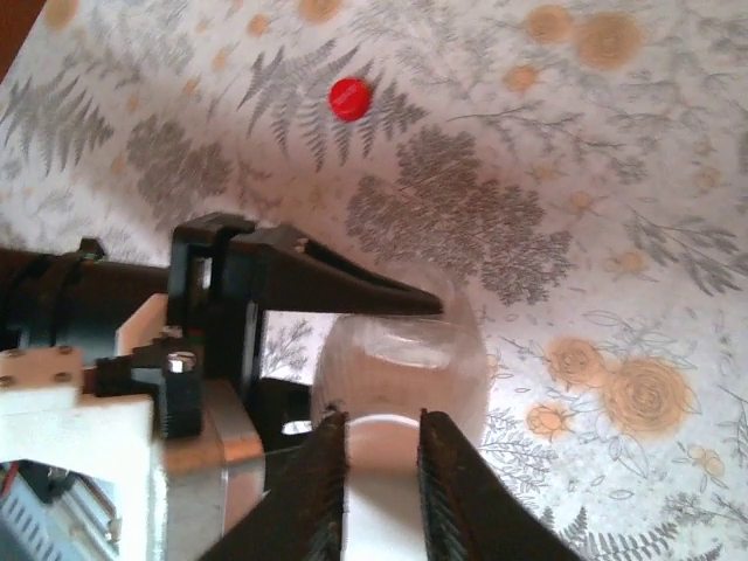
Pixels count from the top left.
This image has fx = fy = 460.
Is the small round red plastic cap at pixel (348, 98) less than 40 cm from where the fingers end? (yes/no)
yes
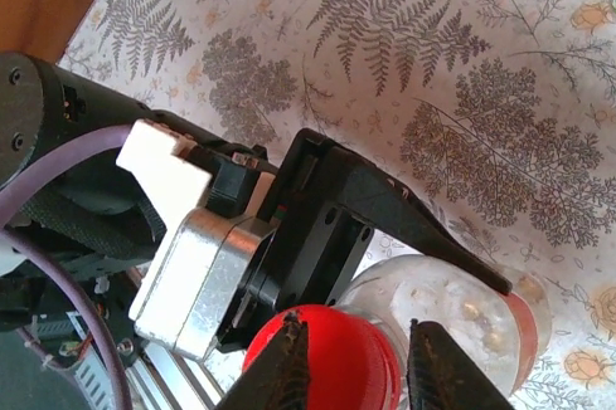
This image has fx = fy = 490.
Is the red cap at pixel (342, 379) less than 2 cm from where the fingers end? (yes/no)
yes
